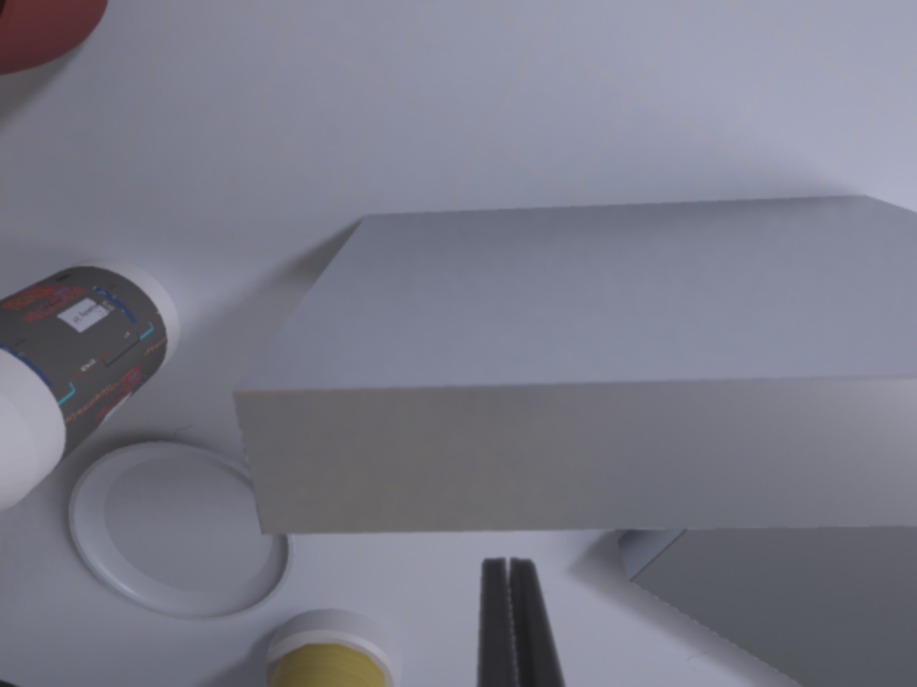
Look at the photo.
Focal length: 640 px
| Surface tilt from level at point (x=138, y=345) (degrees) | 90 |
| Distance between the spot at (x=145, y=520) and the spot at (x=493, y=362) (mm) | 327 |
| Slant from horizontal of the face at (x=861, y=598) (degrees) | 0 |
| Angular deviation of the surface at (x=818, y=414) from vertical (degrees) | 90 |
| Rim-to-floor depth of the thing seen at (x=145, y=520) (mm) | 9 |
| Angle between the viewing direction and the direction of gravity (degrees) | 24 |
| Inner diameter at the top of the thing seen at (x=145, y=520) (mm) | 128 |
